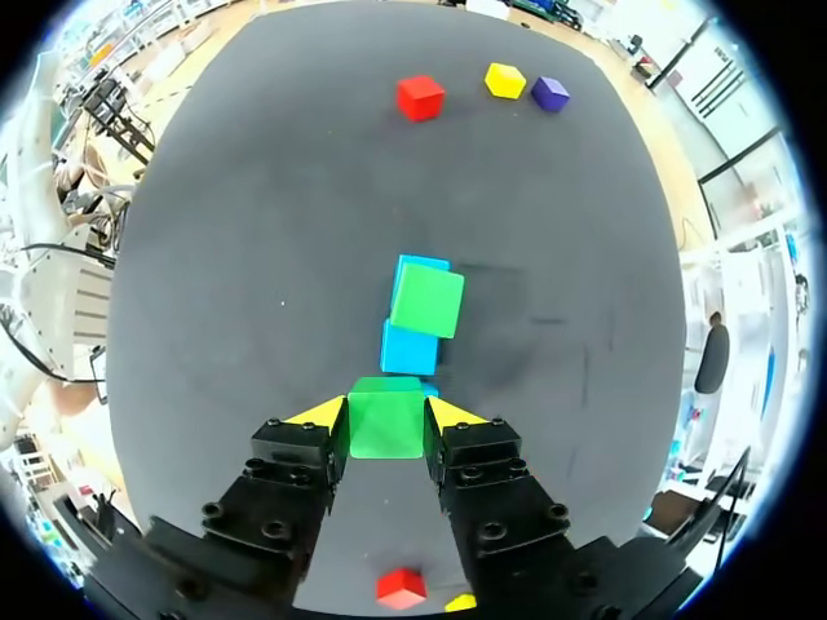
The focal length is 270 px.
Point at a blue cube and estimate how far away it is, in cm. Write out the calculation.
Location: (408, 351)
Opposite edges: (381, 345), (436, 351)
Size in the image = sqrt((436 - 381)^2 + (351 - 345)^2) = 55 px
True size: about 3.1 cm
Distance from the camera = focal length * true size / size in the image = 270 * 3.1 / 55 = 15.2 cm
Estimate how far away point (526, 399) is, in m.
0.18
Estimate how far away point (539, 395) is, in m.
0.18
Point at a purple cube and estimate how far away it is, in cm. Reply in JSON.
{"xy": [549, 93], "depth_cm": 19.5}
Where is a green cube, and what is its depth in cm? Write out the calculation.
Location: (429, 296)
Opposite edges: (396, 293), (459, 307)
Size in the image = sqrt((459 - 396)^2 + (307 - 293)^2) = 65 px
True size: about 2.9 cm
Distance from the camera = focal length * true size / size in the image = 270 * 2.9 / 65 = 12.0 cm
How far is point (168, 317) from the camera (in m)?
0.17
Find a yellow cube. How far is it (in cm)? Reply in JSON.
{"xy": [504, 78], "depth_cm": 19.1}
